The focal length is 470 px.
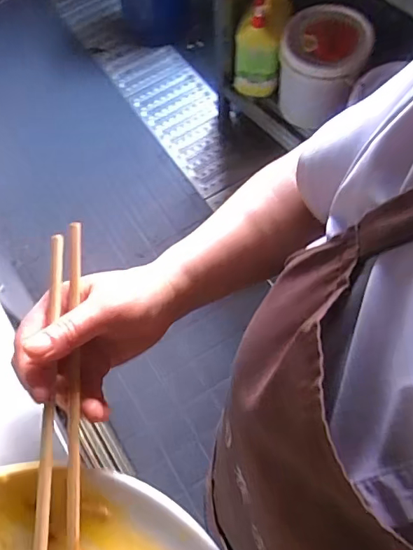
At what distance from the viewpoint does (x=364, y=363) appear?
0.223m

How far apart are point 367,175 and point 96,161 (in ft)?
6.221

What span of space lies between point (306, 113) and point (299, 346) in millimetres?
1483

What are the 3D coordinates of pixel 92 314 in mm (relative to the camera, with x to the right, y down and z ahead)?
(-70, 25, 277)

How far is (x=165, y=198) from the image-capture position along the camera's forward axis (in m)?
1.802

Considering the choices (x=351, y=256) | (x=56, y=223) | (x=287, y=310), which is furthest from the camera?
(x=56, y=223)

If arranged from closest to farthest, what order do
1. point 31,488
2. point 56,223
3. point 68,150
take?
point 31,488 < point 56,223 < point 68,150

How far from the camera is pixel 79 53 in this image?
2.213 metres

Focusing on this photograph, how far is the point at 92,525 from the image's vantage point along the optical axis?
1.010ft

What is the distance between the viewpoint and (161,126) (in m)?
1.964

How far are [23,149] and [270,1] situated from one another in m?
1.253

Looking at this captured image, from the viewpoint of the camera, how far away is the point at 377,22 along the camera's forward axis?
4.882ft

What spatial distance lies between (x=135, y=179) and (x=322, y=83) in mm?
769

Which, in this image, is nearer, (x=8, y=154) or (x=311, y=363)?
(x=311, y=363)

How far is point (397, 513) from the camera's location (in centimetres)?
20.2

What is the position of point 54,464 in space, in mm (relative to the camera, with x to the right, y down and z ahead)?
(-110, 137, 317)

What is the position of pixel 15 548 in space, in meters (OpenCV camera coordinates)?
(-0.135, 0.193, 0.301)

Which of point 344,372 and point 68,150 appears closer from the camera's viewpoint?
point 344,372

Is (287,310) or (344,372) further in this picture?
(287,310)

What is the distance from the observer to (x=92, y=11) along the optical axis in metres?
2.207

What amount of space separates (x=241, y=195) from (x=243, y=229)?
0.151ft

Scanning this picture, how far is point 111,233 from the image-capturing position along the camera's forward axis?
1.655 metres

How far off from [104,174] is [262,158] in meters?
0.639
